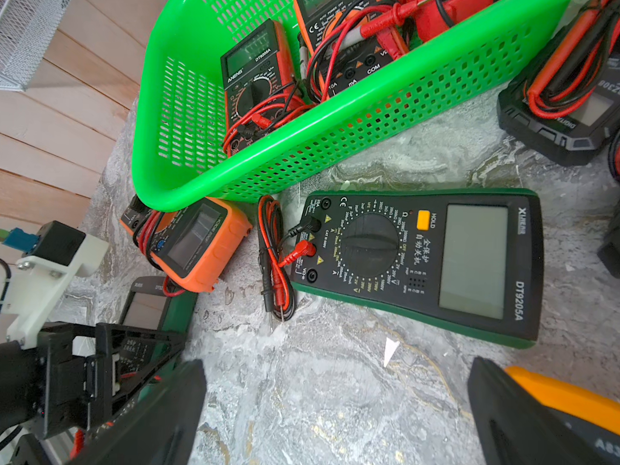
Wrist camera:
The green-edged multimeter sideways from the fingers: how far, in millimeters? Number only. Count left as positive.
-49

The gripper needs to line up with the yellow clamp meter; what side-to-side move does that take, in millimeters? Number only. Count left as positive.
-114

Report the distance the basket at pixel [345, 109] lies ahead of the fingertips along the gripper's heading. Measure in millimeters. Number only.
112

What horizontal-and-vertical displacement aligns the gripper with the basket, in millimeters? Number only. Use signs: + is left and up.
-1, +65

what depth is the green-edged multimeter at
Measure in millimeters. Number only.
191

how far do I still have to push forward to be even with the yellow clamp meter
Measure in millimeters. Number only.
17

